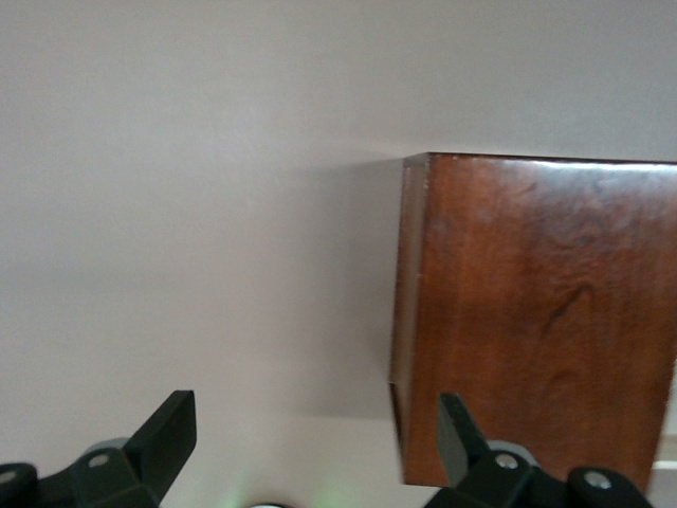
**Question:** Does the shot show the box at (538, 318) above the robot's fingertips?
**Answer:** yes

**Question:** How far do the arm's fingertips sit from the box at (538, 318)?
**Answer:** 11.9 inches

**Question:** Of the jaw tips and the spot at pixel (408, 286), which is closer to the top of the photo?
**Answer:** the spot at pixel (408, 286)

